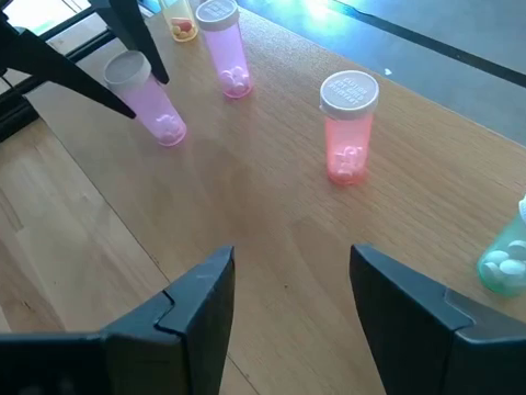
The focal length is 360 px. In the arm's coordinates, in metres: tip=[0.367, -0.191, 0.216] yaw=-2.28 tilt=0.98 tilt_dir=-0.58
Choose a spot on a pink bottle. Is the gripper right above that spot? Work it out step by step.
Pink bottle: at (150, 104)
Spot straight below the gripper: (316, 325)
Error right in the picture ≈ -0.089 m
Error up in the picture ≈ 0.124 m
Picture right, in the arm's axes = (cos(yaw), sin(yaw)) = (cos(-2.28), sin(-2.28)) = (-0.651, -0.759)
Picture up, in the arm's axes = (-sin(yaw), cos(yaw)) = (0.759, -0.651)
Move = error right × picture right + error up × picture up = -0.089 × (-0.651, -0.759) + 0.124 × (0.759, -0.651) = (0.152, -0.013) m
New position = tip + move = (0.367, -0.191) + (0.152, -0.013) = (0.519, -0.204) m
Length of the move = √(0.152² + (-0.013)²) = 0.153 m
Lined up (within 0.02 m)? 0.153 ≥ 0.02, so no
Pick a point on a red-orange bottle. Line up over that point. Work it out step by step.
Red-orange bottle: at (347, 130)
Spot straight below the gripper: (316, 325)
Error right in the picture ≈ 0.024 m
Error up in the picture ≈ 0.076 m
Picture right, in the arm's axes = (cos(yaw), sin(yaw)) = (cos(-2.28), sin(-2.28)) = (-0.651, -0.759)
Picture up, in the arm's axes = (-sin(yaw), cos(yaw)) = (0.759, -0.651)
Move = error right × picture right + error up × picture up = 0.024 × (-0.651, -0.759) + 0.076 × (0.759, -0.651) = (0.042, -0.068) m
New position = tip + move = (0.367, -0.191) + (0.042, -0.068) = (0.409, -0.259) m
Length of the move = √(0.042² + (-0.068)²) = 0.080 m
Lined up before the move (within 0.02 m)? 0.080 ≥ 0.02, so no
